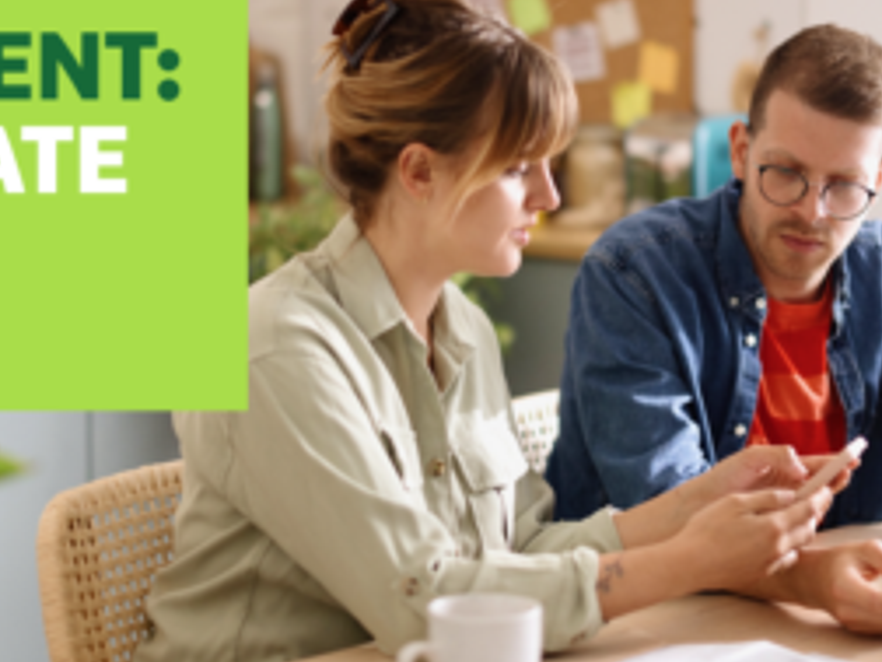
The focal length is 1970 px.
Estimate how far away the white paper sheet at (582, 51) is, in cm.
397.7
